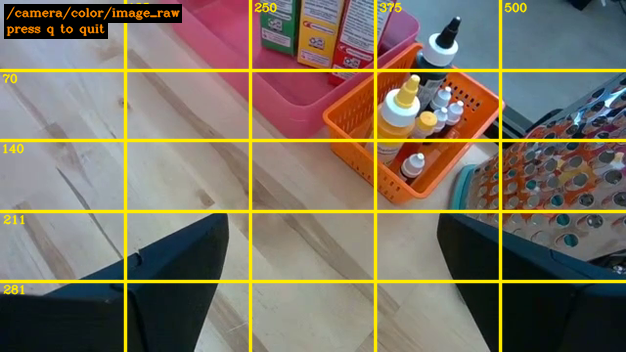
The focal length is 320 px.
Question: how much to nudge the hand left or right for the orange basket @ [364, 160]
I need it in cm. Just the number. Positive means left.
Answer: -3.6

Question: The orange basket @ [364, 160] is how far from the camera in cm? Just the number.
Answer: 28.6

